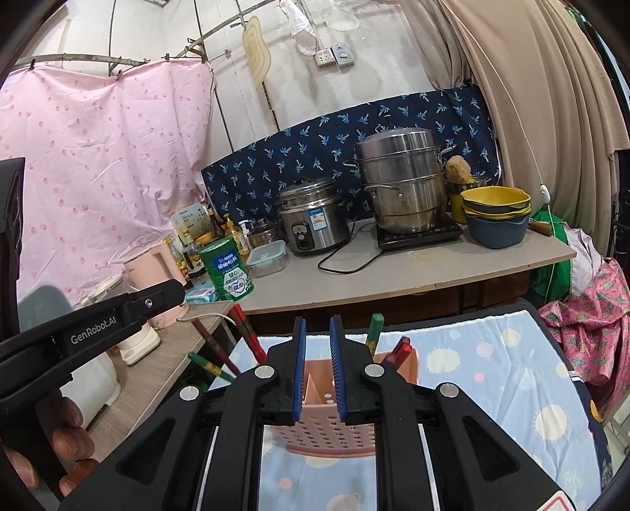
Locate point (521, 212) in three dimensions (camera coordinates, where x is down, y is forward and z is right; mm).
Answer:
(-140, 473, 549)

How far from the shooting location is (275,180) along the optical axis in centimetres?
110.9

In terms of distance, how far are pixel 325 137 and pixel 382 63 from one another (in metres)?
0.513

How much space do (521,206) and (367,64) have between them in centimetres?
94.5

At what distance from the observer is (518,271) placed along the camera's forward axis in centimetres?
46.5

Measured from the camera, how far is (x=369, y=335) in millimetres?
160

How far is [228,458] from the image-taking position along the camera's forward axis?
0.041 m

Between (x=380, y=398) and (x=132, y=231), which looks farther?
(x=132, y=231)

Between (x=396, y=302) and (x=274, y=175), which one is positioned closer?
(x=396, y=302)

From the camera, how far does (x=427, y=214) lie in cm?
68.9

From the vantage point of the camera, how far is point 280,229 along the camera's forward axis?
3.636 feet

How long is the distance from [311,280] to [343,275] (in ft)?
0.324

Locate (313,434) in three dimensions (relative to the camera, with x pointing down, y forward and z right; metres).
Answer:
(0.200, 0.235, -0.004)

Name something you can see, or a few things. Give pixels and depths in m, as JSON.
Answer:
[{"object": "pink perforated utensil holder", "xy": [326, 436], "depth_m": 0.232}, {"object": "light blue patterned cloth", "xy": [491, 373], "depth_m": 0.287}]

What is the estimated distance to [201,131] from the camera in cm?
105.0

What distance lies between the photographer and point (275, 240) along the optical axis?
3.558ft

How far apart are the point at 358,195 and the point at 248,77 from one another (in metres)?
0.877

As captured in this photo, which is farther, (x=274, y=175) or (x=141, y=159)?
(x=274, y=175)
